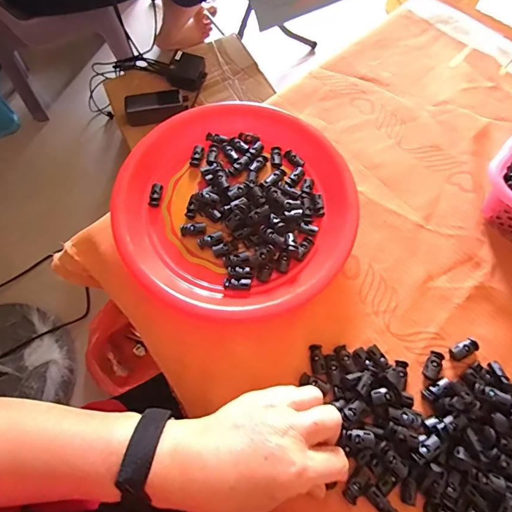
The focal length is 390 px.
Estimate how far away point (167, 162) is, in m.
0.411
